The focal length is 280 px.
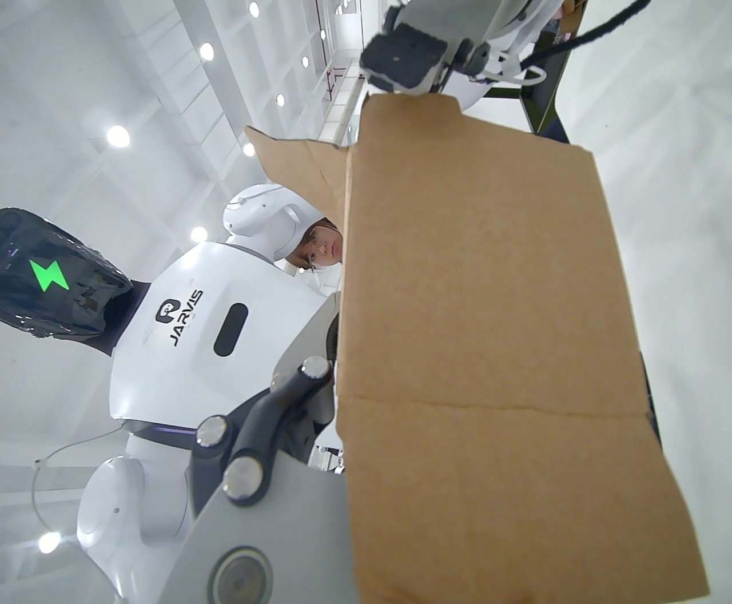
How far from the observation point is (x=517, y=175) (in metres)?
0.082

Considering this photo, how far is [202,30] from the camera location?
3902 mm

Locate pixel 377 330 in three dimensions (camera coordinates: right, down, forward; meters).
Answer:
(0.005, 0.010, 0.064)

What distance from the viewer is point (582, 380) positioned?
0.058m

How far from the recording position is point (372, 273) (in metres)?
0.071

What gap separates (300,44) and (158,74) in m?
3.349

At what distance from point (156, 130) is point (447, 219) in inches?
215.45

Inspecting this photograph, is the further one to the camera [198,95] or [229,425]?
[198,95]

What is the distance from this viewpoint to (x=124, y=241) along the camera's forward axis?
148.32 inches

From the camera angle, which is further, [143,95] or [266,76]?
[266,76]

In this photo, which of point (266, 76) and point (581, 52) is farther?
point (266, 76)

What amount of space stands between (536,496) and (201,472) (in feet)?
0.242

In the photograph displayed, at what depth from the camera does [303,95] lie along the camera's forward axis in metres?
6.145

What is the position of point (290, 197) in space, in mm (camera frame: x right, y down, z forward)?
(-123, -166, 500)

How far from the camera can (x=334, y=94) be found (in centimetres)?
649.0

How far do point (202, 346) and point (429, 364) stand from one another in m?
0.330

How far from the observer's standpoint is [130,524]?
278 mm

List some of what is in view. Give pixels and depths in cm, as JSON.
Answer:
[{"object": "flat carton panel", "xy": [486, 343], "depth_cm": 6.2}]
